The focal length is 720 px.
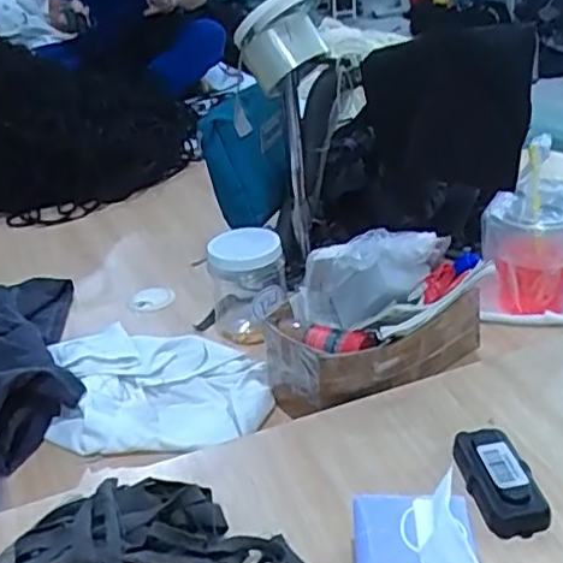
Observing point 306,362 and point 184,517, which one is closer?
point 184,517

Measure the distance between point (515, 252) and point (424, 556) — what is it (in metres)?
0.49

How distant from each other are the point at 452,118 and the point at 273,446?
19.70 inches

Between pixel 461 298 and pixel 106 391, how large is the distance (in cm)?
40.3

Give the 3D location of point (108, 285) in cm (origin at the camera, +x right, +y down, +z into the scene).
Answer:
(-27.4, 0.6, 115.0)

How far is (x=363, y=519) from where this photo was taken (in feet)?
1.73

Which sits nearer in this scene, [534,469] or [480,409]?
[534,469]

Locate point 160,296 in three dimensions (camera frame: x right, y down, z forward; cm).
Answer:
(-17.1, 2.1, 102.5)

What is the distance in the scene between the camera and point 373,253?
766 mm

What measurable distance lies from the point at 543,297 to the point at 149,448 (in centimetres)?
50.3

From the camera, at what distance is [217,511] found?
0.57 metres

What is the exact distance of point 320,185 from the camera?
3.388 ft

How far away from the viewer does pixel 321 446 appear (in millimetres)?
685

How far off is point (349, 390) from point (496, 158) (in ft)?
1.46

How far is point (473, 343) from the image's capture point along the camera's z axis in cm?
85.4

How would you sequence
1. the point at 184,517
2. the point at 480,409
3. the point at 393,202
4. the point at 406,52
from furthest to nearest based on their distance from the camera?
the point at 393,202, the point at 406,52, the point at 480,409, the point at 184,517

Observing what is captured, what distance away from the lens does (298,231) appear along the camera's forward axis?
1043 mm

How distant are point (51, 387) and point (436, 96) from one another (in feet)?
1.87

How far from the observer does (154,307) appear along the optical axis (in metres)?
1.01

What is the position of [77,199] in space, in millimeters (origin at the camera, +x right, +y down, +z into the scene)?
(-382, -155, 1351)

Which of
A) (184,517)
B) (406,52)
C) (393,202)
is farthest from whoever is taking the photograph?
(393,202)

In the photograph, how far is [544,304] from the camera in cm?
89.3

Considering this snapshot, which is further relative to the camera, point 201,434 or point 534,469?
point 201,434
